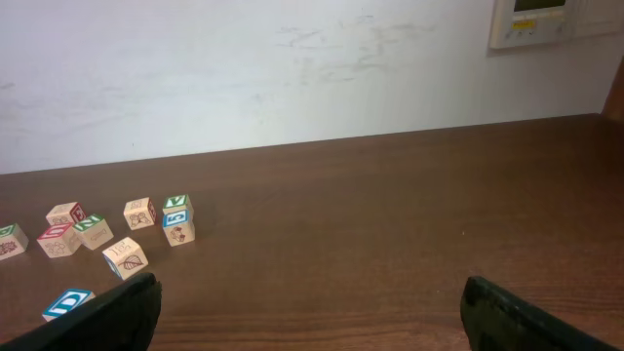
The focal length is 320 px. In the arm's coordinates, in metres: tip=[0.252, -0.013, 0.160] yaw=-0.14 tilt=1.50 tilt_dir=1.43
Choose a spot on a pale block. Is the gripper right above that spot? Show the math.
Pale block: pixel (127, 259)
Where the gripper would land: below the image
Offset right in the image ~ -0.218 m
Offset up in the image ~ 0.190 m
Image right, in the arm's axes = (cos(yaw), sin(yaw)) = (cos(-0.14), sin(-0.14)) = (0.990, -0.140)
Image up, in the arm's axes = (-sin(yaw), cos(yaw)) = (0.140, 0.990)
Move = offset right * image right + offset up * image up = -0.218 * (0.990, -0.140) + 0.190 * (0.140, 0.990) = (-0.189, 0.219) m
Goal = tip + move = (0.252, -0.013) + (-0.189, 0.219) = (0.063, 0.206) m
Length of the move = sqrt((-0.189)**2 + 0.219**2) = 0.289 m
Lined up (within 0.02 m)? 0.289 >= 0.02, so no
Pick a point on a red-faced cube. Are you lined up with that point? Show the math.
Red-faced cube: pixel (59, 242)
Where the gripper would land: below the image
Offset right in the image ~ -0.325 m
Offset up in the image ~ 0.231 m
Image right, in the arm's axes = (cos(yaw), sin(yaw)) = (cos(-0.14), sin(-0.14)) = (0.990, -0.140)
Image up, in the arm's axes = (-sin(yaw), cos(yaw)) = (0.140, 0.990)
Move = offset right * image right + offset up * image up = -0.325 * (0.990, -0.140) + 0.231 * (0.140, 0.990) = (-0.289, 0.274) m
Goal = tip + move = (0.252, -0.013) + (-0.289, 0.274) = (-0.037, 0.261) m
Length of the move = sqrt((-0.289)**2 + 0.274**2) = 0.398 m
Lined up (within 0.02 m)? 0.398 >= 0.02, so no
